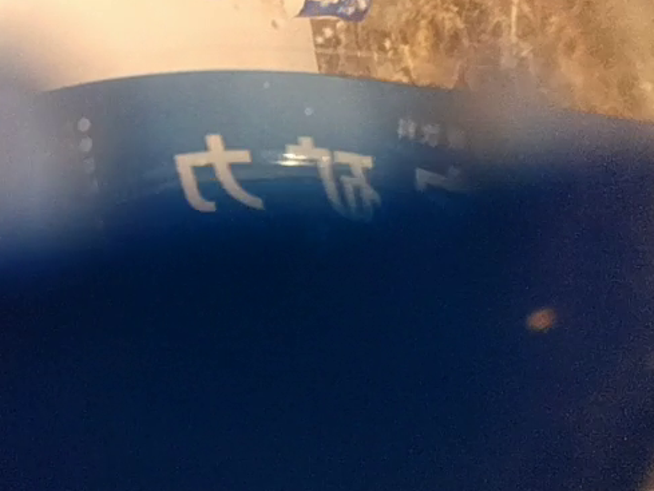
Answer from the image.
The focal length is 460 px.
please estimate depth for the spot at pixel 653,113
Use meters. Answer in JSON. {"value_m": 0.263}
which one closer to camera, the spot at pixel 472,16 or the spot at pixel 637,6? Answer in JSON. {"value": "spot at pixel 637,6"}
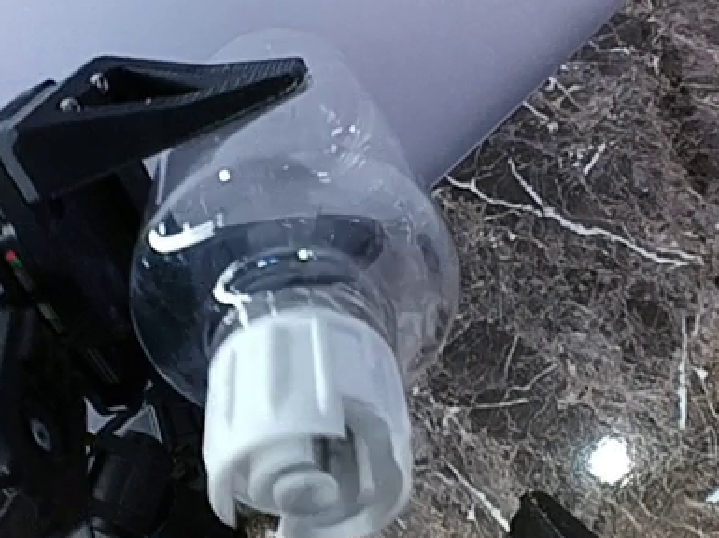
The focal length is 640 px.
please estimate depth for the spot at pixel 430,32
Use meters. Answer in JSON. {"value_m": 0.626}
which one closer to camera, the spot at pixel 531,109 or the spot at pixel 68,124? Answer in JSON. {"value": "spot at pixel 68,124"}
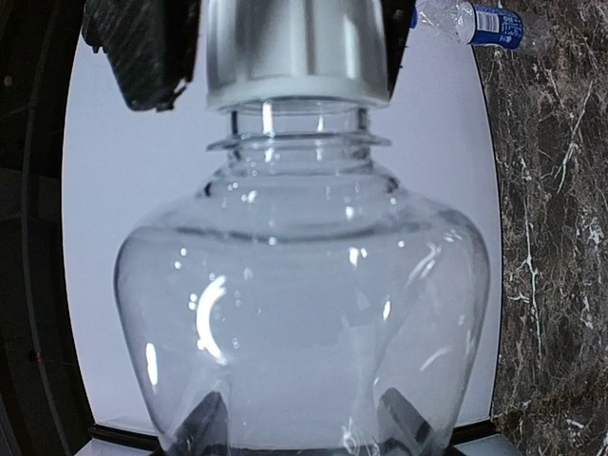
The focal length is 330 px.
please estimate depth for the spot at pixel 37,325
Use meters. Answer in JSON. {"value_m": 1.934}
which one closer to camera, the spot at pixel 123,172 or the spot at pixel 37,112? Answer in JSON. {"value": "spot at pixel 123,172"}
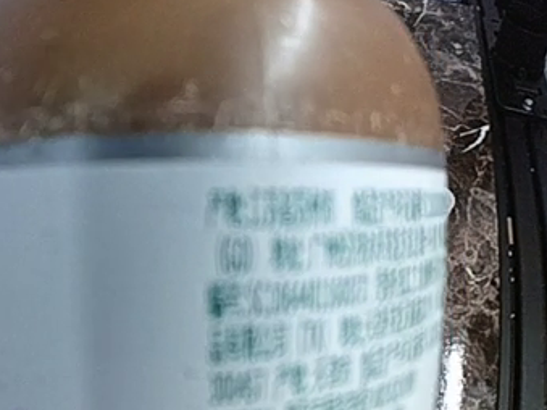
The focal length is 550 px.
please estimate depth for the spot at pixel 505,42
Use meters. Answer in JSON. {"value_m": 0.580}
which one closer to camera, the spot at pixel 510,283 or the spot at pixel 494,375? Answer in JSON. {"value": "spot at pixel 494,375"}
